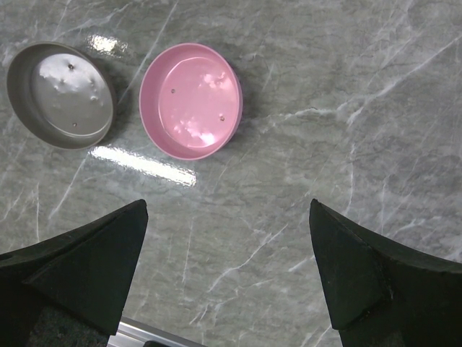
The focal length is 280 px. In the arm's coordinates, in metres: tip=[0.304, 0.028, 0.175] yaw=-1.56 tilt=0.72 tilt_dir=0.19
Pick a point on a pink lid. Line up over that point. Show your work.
Pink lid: pixel (190, 94)
Going straight down, the gripper lands at: (257, 162)
Offset right in the picture ≈ -0.070 m
Offset up in the picture ≈ 0.073 m
Picture right, in the arm's axes = (cos(yaw), sin(yaw)) = (cos(-1.56), sin(-1.56)) = (0.011, -1.000)
Picture up, in the arm's axes = (-sin(yaw), cos(yaw)) = (1.000, 0.011)
Move = offset right × picture right + offset up × picture up = -0.070 × (0.011, -1.000) + 0.073 × (1.000, 0.011) = (0.072, 0.071) m
Target = tip + move = (0.304, 0.028) + (0.072, 0.071) = (0.376, 0.099) m
Length of the move = √(0.072² + 0.071²) = 0.101 m
Lined up to begin with (within 0.02 m)? 0.101 ≥ 0.02, so no
